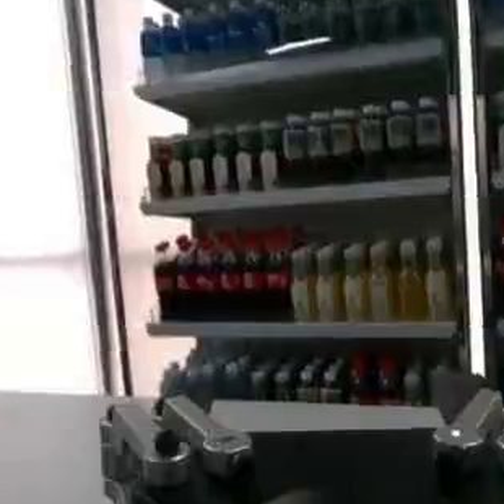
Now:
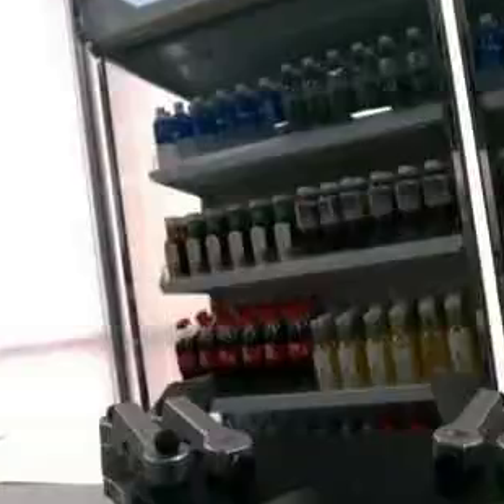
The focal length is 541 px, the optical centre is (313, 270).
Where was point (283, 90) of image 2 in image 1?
[279, 10]
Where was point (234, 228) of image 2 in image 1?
[220, 153]
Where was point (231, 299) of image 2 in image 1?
[212, 225]
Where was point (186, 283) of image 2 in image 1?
[167, 206]
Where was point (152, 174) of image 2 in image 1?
[137, 90]
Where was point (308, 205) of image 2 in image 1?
[296, 135]
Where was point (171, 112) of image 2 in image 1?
[159, 24]
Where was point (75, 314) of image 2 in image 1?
[53, 231]
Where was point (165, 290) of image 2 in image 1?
[145, 212]
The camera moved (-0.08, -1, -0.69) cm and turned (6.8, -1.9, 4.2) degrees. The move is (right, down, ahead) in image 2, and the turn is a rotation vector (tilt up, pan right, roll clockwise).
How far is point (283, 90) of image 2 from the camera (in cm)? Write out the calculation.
Match in image 1: (279, 10)
Lens distortion: small
Without the rotation = (279, 10) rotated by (-6.8, 1.9, -4.2) degrees = (282, 88)
Shift in y = 88 - 90 = -2 px, too small to triangulate
Depth by eye ≈ 154.0 cm
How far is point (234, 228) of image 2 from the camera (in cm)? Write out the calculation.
Match in image 1: (220, 153)
Lens distortion: small
Without the rotation = (220, 153) rotated by (-6.8, 1.9, -4.2) degrees = (234, 225)
Shift in y = 225 - 228 = -3 px, too small to triangulate
Depth by eye ≈ 157.7 cm
